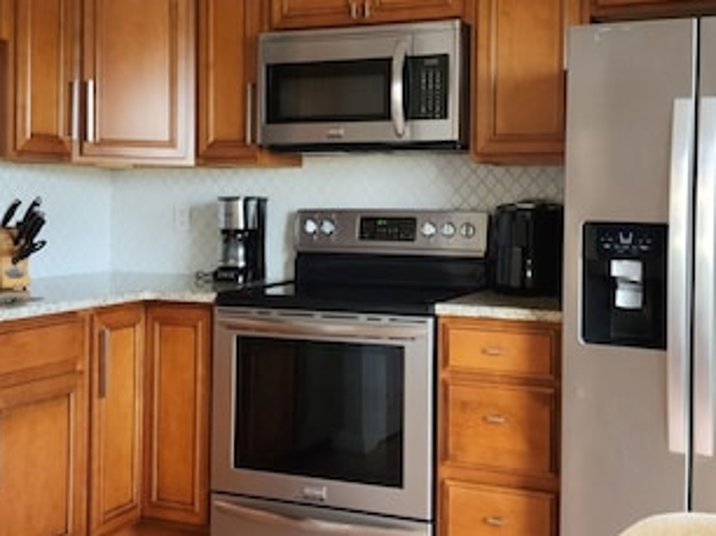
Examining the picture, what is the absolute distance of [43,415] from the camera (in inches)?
116

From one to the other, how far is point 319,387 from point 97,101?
1.33 meters

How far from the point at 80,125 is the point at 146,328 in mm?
769

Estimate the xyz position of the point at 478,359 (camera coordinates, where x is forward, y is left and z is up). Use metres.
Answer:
(2.92, -0.36, -0.27)

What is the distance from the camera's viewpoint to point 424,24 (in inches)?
124

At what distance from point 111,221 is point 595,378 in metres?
2.29

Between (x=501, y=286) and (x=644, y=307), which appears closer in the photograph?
(x=644, y=307)

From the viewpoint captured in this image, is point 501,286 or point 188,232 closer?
point 501,286

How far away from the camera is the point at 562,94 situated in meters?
3.03

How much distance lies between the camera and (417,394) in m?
2.95

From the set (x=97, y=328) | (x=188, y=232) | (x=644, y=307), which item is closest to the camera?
(x=644, y=307)

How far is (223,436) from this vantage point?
3.23 m

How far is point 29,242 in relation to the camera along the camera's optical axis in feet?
10.7

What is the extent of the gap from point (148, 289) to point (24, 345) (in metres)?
0.62

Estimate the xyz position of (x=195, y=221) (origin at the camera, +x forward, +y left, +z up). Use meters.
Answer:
(3.94, 0.67, 0.20)

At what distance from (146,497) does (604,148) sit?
6.48 ft

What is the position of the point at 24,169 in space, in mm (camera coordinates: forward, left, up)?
(3632, 1280, 379)

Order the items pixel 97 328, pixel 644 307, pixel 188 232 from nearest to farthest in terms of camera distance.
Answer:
pixel 644 307 → pixel 97 328 → pixel 188 232

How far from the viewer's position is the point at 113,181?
160 inches

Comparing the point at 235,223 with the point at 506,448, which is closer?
the point at 506,448

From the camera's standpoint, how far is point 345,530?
3.06 m

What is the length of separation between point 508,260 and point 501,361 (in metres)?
0.44

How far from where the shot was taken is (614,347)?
8.62ft
